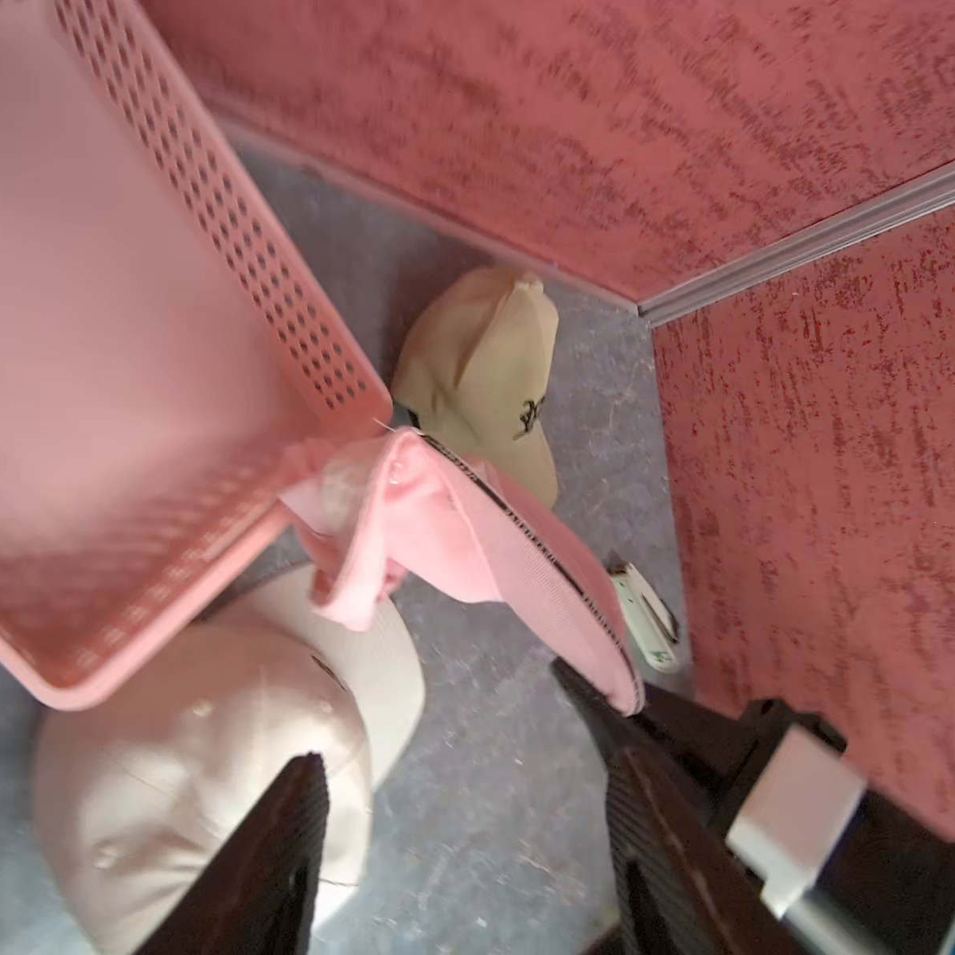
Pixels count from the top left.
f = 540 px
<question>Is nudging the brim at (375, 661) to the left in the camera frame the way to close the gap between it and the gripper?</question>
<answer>no</answer>
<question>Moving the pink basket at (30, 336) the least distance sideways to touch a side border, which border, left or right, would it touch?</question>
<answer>left</answer>
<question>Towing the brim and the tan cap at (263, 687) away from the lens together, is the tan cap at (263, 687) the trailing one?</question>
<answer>yes</answer>
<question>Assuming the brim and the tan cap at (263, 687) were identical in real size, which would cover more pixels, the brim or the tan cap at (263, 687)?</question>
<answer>the tan cap</answer>
